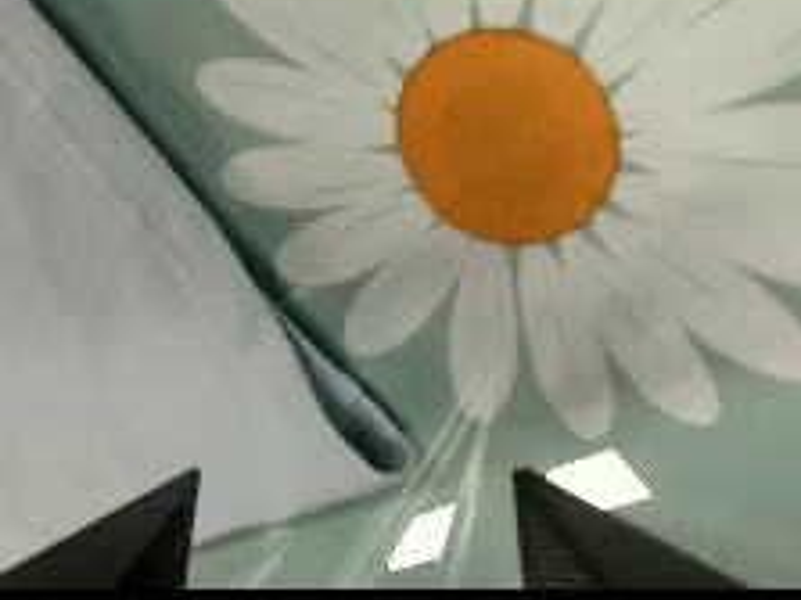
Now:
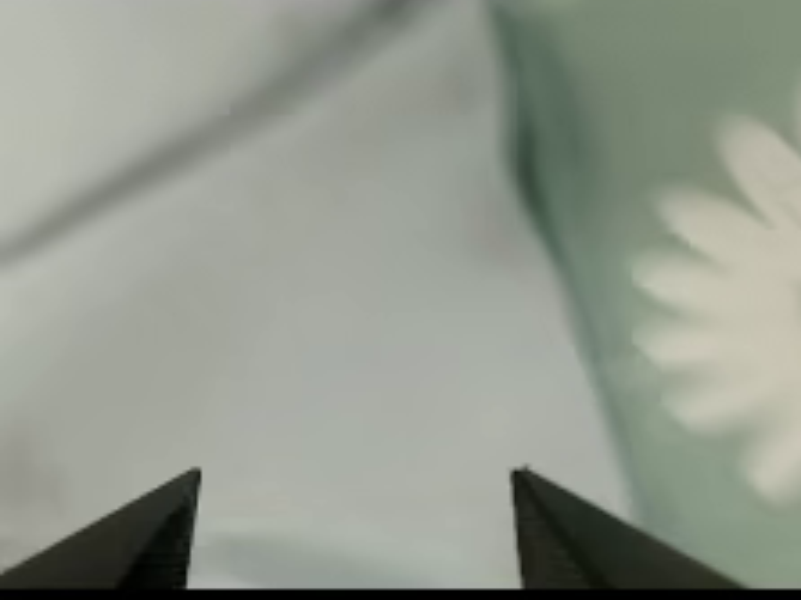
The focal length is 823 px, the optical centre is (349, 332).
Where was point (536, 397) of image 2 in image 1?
[265, 362]
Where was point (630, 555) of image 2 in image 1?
on the gripper
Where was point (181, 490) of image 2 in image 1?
on the gripper
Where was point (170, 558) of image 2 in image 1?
on the gripper
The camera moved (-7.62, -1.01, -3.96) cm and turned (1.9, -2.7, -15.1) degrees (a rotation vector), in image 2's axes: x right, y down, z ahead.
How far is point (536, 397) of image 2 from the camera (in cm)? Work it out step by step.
In image 1: (265, 362)
Lens distortion: small
With the camera's turn undone = (265, 362) rotated by (-1.9, 2.7, 15.1) degrees = (295, 371)
Parallax in x = 295 − 536 = -241 px
Pixels from centre = 295 − 349 = -54 px
Depth = (focal length × move right − pixels from centre × move ahead) ÷ parallax = (823 × (-7.62) − (-54) × (-3.96)) ÷ (-241) = (-6271.26 − 213.84) ÷ (-241) = -6485.1 ÷ (-241) = 26.9 cm
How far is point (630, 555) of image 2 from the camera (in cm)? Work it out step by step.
In image 1: it moves with the camera, so can't triangulate
Depth by eye ≈ 14.4 cm
